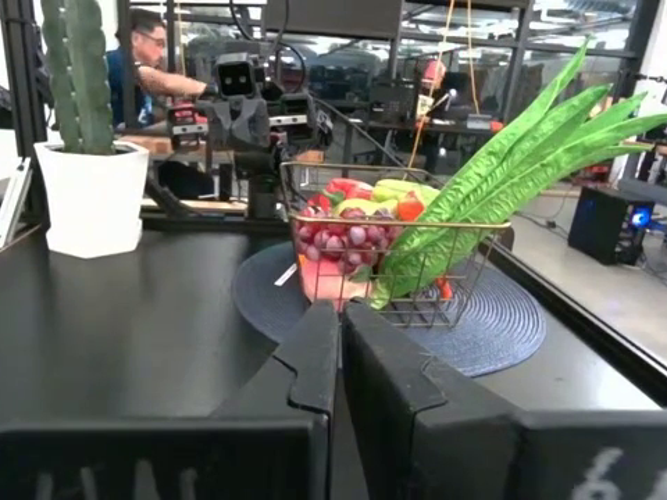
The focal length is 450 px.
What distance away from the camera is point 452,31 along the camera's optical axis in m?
3.78

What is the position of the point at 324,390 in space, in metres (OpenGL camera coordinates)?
(-0.001, -0.020, -0.065)

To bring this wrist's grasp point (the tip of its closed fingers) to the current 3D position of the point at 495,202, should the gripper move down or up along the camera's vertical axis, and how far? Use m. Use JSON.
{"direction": "up", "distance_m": 0.060}

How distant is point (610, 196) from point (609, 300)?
2.985ft

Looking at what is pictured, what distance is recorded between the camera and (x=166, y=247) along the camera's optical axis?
629 mm

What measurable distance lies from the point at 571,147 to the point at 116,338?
426mm

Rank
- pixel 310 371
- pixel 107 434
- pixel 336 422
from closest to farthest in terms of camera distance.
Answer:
pixel 107 434, pixel 310 371, pixel 336 422

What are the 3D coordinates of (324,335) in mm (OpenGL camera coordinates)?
(-2, -16, -83)

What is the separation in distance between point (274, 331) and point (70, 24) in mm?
414

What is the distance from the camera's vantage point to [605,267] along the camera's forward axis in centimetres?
317.0

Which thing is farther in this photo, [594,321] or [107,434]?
[594,321]

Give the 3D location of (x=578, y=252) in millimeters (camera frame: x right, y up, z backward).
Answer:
(1789, -14, -3406)

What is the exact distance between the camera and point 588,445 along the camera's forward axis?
0.118ft

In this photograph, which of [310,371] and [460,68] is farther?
[460,68]

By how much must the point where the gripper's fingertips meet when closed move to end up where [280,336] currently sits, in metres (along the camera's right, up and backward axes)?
(-0.056, -0.067, -0.327)

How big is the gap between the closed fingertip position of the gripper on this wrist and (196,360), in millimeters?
314

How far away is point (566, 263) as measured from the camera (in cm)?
316.1

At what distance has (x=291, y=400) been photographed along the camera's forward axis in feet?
0.20

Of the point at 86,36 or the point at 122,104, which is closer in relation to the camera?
the point at 86,36

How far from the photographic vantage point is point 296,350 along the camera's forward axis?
0.08 metres

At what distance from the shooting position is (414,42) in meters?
3.78

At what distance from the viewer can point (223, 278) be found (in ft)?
1.81

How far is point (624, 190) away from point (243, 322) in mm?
3663

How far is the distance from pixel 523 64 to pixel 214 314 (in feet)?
13.81

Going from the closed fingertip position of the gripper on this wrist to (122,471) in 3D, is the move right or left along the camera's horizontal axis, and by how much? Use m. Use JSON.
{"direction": "left", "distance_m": 0.019}

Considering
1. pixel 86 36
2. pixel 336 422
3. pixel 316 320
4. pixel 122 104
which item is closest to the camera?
pixel 316 320

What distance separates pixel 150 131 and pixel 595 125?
1691 mm
